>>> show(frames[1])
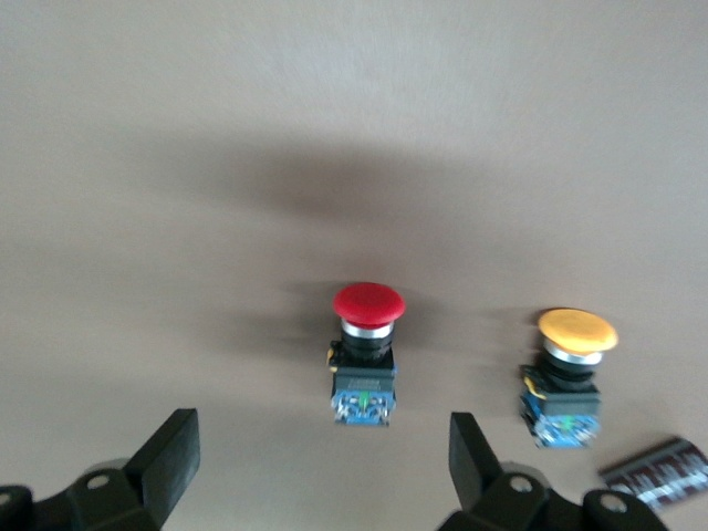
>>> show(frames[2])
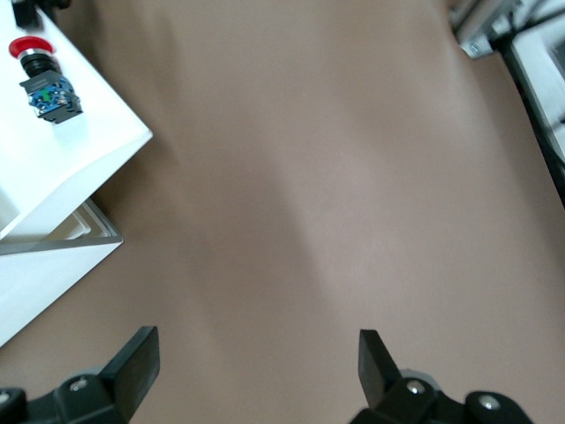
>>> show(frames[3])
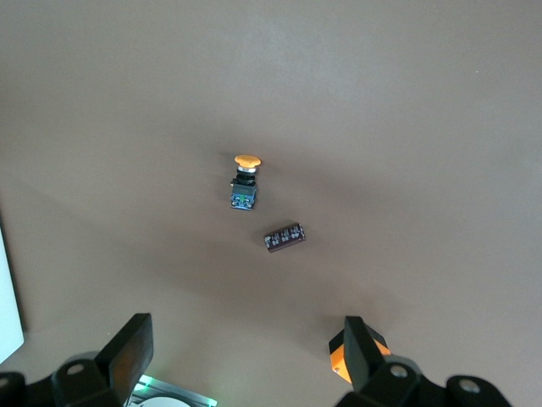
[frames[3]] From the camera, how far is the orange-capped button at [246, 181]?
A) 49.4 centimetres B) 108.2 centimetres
A)
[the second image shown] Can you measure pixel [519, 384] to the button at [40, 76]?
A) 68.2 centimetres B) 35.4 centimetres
A)
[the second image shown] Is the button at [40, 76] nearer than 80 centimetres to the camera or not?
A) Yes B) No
A)
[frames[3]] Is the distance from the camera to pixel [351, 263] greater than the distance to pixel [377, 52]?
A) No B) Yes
B)
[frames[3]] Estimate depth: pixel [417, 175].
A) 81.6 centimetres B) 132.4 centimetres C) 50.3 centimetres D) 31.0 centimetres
C)
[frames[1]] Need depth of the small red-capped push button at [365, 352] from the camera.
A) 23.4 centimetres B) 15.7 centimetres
A)
